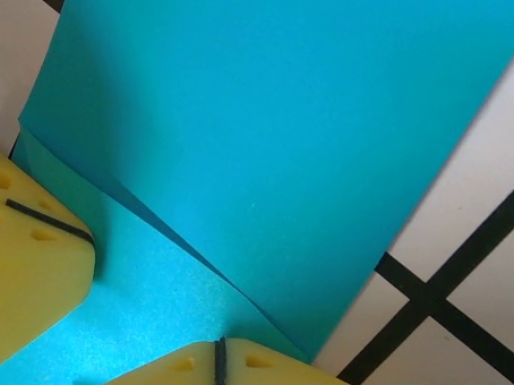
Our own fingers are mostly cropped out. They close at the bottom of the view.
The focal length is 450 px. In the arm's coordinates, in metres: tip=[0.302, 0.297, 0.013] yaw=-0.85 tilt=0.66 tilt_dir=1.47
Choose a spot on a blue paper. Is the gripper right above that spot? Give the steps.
Blue paper: pixel (271, 86)
Going straight down, the gripper lands at: (227, 362)
Offset right in the image: about 0.012 m
Offset up in the image: about 0.057 m
Image right, in the arm's axes = (cos(yaw), sin(yaw)) = (cos(-0.85), sin(-0.85)) = (0.660, -0.751)
Image up, in the arm's axes = (-sin(yaw), cos(yaw)) = (0.751, 0.660)
Move = offset right * image right + offset up * image up = 0.012 * (0.660, -0.751) + 0.057 * (0.751, 0.660) = (0.051, 0.029) m
New position = tip + move = (0.302, 0.297) + (0.051, 0.029) = (0.353, 0.326) m
Distance to move = sqrt(0.051^2 + 0.029^2) = 0.059 m
Lined up (within 0.02 m)? 0.059 >= 0.02, so no
